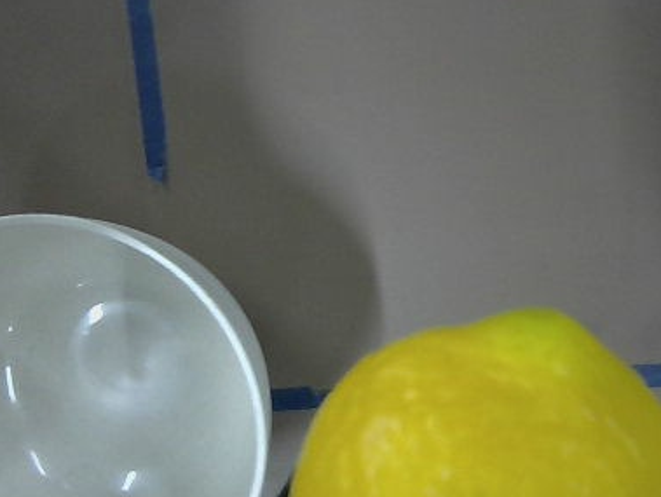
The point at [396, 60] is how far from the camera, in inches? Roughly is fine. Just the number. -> 13
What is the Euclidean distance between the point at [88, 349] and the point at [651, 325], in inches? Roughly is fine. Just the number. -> 9
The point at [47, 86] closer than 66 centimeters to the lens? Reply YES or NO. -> YES
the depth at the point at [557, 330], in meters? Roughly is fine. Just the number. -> 0.13
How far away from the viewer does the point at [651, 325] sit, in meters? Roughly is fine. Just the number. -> 0.32
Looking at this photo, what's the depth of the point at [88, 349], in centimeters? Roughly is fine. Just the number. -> 37
